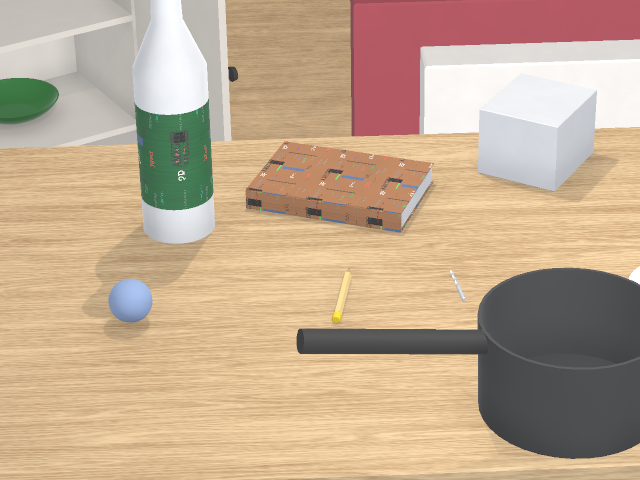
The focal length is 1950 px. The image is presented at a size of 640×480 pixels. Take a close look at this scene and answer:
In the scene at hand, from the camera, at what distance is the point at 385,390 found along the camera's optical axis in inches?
71.03

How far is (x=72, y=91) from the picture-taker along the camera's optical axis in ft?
12.977

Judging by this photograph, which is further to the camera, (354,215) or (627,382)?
(354,215)

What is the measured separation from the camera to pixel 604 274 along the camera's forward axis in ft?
5.889

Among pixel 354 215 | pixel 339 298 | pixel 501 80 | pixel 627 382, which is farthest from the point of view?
pixel 501 80

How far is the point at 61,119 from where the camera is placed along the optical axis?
12.615 ft

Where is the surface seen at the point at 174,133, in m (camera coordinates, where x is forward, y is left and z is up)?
(1.983, 0.148, 0.108)

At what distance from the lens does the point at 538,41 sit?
368.8 cm

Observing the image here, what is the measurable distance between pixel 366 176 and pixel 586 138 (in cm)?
25.7

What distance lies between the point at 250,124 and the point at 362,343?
2709mm

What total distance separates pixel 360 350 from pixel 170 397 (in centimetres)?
21.9

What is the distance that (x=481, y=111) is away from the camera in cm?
213.3

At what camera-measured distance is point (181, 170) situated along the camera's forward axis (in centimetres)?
200.5

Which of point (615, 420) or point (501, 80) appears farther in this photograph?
point (501, 80)

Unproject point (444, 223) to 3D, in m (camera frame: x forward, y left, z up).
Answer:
(2.074, -0.132, 0.018)

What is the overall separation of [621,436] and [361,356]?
0.276 meters

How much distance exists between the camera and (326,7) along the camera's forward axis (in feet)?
16.139
